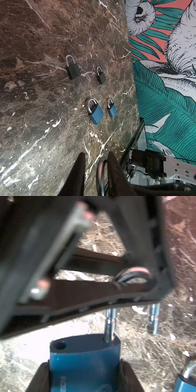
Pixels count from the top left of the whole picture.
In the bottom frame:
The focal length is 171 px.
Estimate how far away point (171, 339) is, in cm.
23.6
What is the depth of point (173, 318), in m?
0.235
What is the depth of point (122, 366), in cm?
8.3
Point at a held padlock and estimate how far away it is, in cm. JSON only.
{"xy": [83, 379], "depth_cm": 7.9}
